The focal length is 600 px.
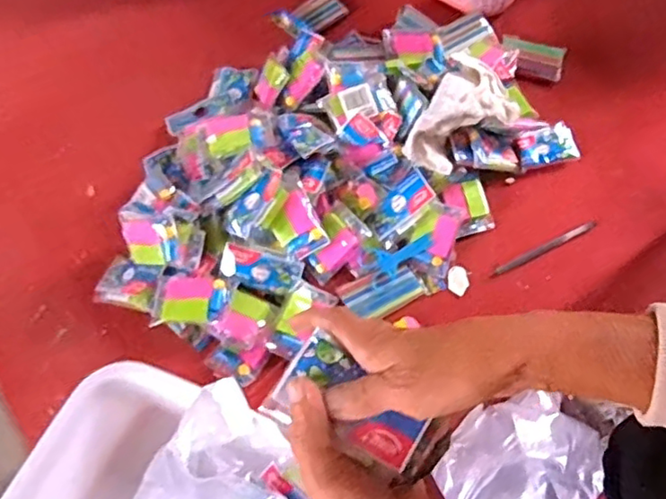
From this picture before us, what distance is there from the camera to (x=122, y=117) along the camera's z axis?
85.8 cm

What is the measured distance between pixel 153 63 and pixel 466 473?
66.2 centimetres

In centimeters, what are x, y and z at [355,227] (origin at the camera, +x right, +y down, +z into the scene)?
(3.2, -2.4, 68.6)

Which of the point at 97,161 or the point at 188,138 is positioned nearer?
the point at 188,138

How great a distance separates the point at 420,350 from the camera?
307 mm

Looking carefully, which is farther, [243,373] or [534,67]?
[534,67]

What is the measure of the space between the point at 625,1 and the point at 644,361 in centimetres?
71.2

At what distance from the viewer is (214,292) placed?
692 millimetres

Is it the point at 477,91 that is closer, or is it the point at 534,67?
the point at 477,91

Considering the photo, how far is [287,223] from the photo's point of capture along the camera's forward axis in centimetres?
68.7

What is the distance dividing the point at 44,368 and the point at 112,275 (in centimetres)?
11.5

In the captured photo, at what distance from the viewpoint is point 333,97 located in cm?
69.9

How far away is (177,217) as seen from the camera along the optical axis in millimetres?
690

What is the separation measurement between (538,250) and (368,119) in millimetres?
246

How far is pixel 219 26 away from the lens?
2.883ft

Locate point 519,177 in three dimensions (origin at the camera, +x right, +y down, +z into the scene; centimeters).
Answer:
(22.9, -8.9, 70.4)

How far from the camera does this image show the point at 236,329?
0.674 metres

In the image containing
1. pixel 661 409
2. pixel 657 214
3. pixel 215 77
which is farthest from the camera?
pixel 215 77

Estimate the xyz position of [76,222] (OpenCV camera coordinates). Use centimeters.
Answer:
(-28.5, -3.1, 80.9)

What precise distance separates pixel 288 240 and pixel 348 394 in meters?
0.376

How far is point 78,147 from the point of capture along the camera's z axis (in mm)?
847

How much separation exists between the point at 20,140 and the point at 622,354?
792mm

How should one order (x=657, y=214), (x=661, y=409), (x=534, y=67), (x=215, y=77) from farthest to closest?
(x=215, y=77) > (x=534, y=67) > (x=657, y=214) > (x=661, y=409)
